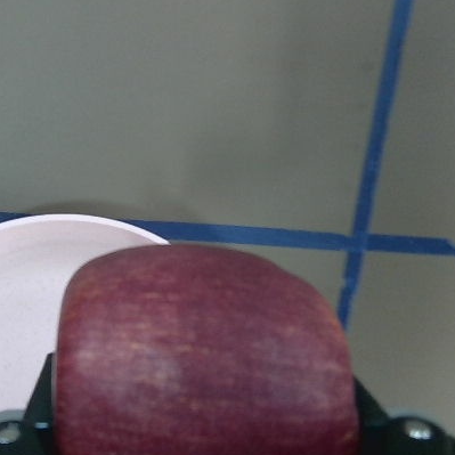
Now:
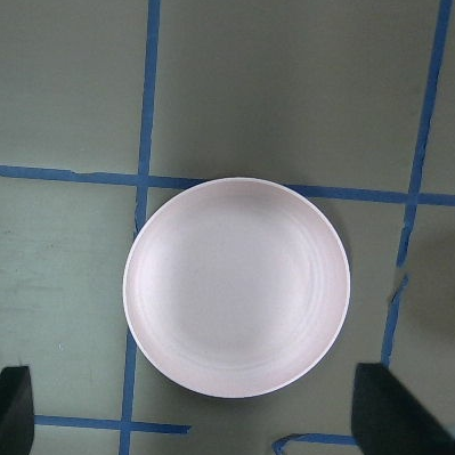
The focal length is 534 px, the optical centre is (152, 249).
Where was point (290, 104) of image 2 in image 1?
[153, 87]
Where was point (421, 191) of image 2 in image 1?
[365, 229]
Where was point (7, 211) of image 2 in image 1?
out of view
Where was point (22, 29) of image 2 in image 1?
out of view
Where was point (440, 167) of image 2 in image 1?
[394, 192]
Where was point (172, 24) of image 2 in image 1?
out of view
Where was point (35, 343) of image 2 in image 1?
out of view
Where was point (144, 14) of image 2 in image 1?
out of view
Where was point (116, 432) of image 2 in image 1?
out of view
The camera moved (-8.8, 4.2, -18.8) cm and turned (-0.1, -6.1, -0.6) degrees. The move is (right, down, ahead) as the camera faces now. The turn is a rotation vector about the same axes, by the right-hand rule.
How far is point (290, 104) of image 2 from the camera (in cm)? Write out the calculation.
In image 1: (153, 87)
Lens distortion: small
With the camera's turn undone = (153, 87) rotated by (0.1, 6.1, 0.6) degrees = (212, 85)
Parallax in x = 212 - 290 = -78 px
Pixels from centre = 212 - 152 = 60 px
Depth = (focal length * move right - pixels from centre * move ahead) / parallax = (534 * (-8.8) - 60 * (-18.8)) / (-78) = (-4699.2 - (-1128)) / (-78) = -3571.2 / (-78) = 45.8 cm
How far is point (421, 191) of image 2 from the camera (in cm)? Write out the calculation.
In image 1: (365, 229)
Lens distortion: small
With the camera's turn undone = (365, 229) rotated by (0.1, 6.1, 0.6) degrees = (434, 230)
Parallax in y = 230 - 191 = 39 px
Pixels from centre = 230 - 249 = -19 px
Depth = (focal length * move down - pixels from centre * move ahead) / parallax = (534 * 4.2 - (-19) * (-18.8)) / 39 = (2242.8 - 357.2) / 39 = 1885.6 / 39 = 48.3 cm
